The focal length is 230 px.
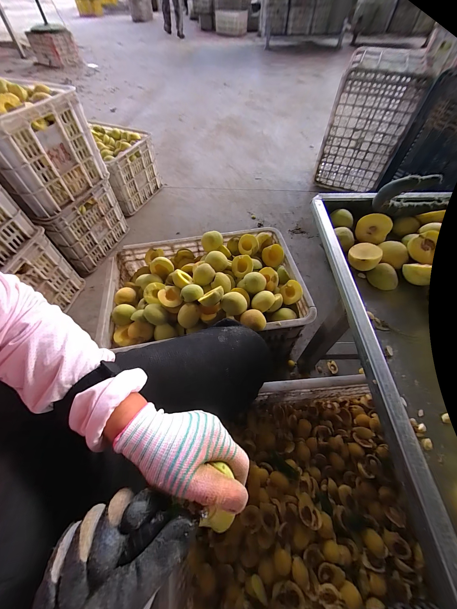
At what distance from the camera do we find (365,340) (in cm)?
32.4

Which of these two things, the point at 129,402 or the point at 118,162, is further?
the point at 118,162

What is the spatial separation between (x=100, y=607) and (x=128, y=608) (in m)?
0.02

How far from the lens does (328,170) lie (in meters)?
1.26

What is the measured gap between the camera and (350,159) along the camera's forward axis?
1176mm

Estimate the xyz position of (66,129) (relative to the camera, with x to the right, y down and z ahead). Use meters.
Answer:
(-0.518, -0.561, 0.727)

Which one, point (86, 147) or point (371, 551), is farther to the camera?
point (86, 147)

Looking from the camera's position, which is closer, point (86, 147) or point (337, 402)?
point (337, 402)

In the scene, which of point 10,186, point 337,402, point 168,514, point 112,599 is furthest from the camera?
point 10,186

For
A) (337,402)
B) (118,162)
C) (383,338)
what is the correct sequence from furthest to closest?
(118,162) → (337,402) → (383,338)

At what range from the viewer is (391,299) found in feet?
1.43

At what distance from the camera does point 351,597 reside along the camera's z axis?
0.36 metres

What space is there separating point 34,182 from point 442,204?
42.83 inches

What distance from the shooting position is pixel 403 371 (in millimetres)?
350

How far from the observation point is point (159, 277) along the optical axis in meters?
0.66

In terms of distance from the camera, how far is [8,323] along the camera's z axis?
0.23m

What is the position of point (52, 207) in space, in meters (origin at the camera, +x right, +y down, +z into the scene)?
(-0.588, -0.323, 0.756)

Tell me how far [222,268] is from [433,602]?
2.363 feet

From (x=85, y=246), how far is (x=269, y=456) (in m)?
0.99

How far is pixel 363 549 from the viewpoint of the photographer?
0.40m

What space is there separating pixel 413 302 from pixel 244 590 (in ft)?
1.93

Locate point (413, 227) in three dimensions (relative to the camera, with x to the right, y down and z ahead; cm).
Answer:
(40.2, -16.7, 49.4)

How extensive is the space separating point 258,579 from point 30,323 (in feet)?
1.72
